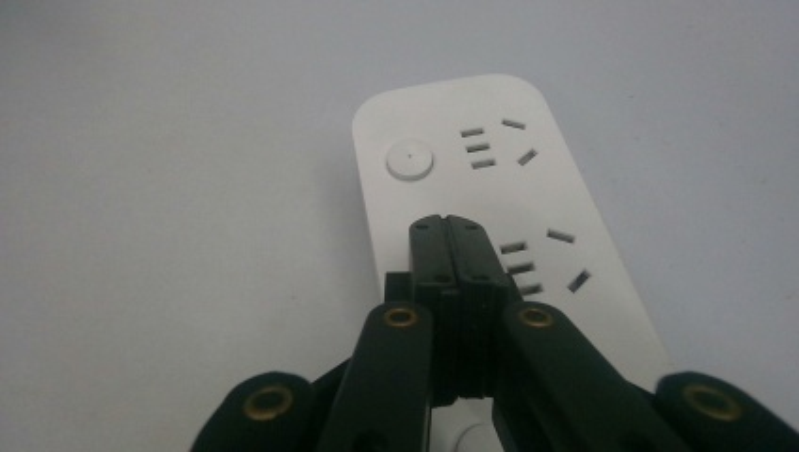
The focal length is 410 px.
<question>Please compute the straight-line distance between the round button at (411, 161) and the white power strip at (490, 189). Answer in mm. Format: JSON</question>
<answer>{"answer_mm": 26}</answer>
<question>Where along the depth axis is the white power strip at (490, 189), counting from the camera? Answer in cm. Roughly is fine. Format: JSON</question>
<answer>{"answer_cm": 12}</answer>
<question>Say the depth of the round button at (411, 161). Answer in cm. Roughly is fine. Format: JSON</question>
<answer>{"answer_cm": 13}</answer>
